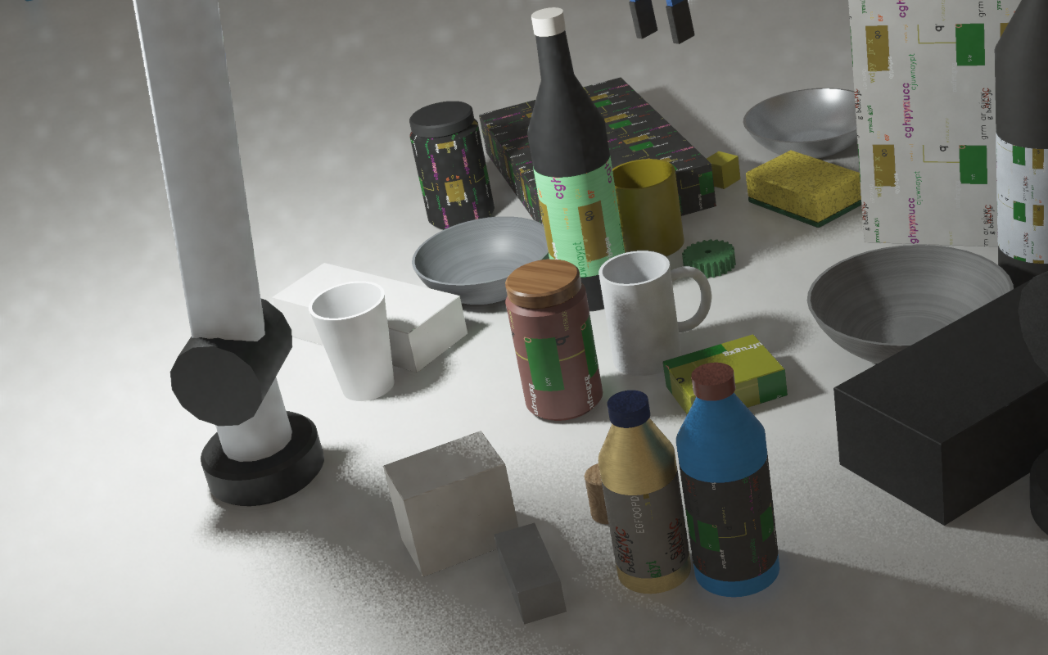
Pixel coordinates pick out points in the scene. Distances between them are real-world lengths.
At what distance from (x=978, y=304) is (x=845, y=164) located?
383mm

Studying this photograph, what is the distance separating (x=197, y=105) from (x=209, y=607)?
0.401m

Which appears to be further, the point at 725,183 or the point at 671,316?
the point at 725,183

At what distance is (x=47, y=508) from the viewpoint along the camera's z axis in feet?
4.666

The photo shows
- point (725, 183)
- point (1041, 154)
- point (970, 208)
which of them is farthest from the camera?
point (725, 183)

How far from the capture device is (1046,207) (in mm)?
1395

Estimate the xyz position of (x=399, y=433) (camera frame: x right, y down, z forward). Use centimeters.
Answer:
(-11.5, 9.7, 143.3)

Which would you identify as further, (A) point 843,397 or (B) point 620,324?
(B) point 620,324

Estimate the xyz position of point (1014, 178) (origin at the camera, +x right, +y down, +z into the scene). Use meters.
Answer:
(0.440, -0.133, 1.399)

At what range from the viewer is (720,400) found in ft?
3.603

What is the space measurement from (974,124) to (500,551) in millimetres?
643

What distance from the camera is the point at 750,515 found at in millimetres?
1127

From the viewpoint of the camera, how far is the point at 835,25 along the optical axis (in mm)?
2138

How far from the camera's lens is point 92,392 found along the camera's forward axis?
1.596 m

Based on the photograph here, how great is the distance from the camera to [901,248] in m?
1.470

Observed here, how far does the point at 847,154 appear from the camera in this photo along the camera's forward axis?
5.850 feet

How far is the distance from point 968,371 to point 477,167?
693 mm
